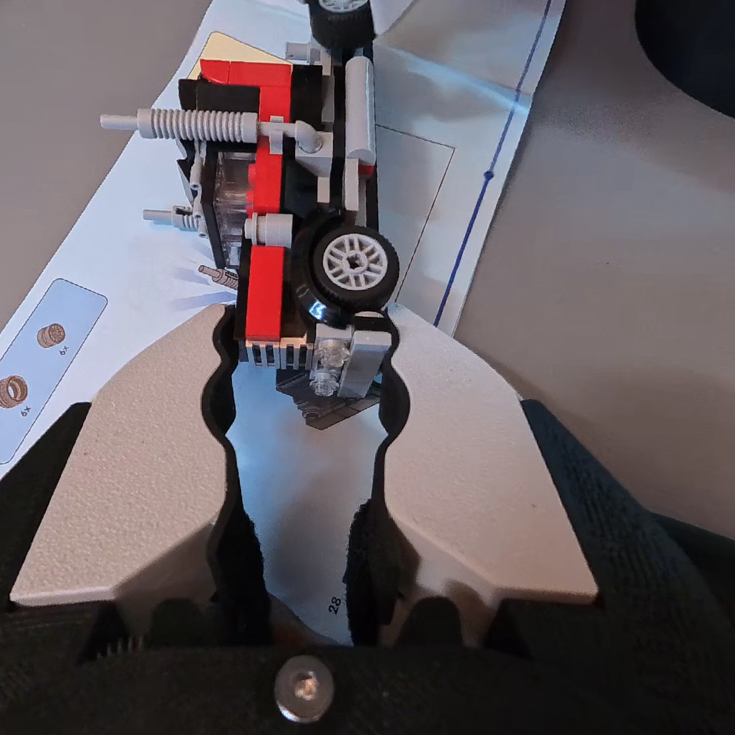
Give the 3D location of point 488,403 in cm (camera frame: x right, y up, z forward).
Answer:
(2.1, -0.6, 9.6)

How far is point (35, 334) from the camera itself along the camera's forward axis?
138mm

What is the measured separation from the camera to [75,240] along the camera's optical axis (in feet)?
0.487

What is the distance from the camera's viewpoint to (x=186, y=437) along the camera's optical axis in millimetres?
82

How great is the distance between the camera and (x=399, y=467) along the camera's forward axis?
8.1cm

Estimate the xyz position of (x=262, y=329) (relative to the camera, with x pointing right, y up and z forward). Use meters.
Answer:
(-0.025, 0.009, 0.112)

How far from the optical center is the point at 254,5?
18.4 centimetres

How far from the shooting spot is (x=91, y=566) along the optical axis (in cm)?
6.2

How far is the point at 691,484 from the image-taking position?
0.157 metres

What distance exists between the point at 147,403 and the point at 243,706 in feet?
0.183

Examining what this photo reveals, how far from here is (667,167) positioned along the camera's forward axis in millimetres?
191

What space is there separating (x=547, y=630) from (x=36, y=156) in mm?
193

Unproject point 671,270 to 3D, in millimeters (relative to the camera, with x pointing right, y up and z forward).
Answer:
(99, 33, 178)

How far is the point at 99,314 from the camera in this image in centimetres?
14.3

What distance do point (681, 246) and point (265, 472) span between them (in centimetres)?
15.8
